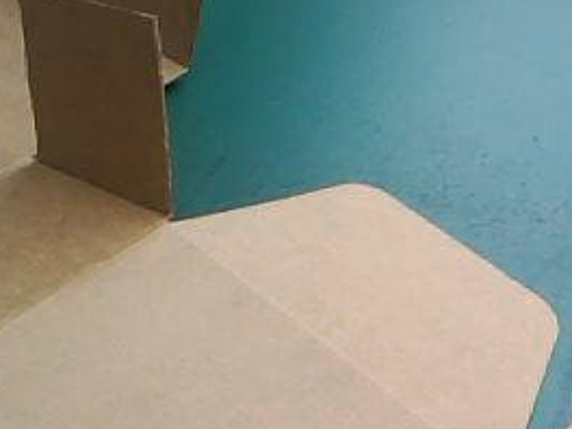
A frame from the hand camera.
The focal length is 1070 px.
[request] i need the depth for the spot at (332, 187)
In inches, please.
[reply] Its depth is about 20.6 in.
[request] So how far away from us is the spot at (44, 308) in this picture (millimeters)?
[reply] The depth is 448 mm.
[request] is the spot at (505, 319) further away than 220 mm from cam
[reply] Yes.
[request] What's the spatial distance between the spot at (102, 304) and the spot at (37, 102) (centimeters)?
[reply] The distance is about 11.3 cm.
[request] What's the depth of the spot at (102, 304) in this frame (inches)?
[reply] The depth is 17.8 in.
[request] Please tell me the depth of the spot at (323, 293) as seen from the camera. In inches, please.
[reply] Maybe 18.3 in.
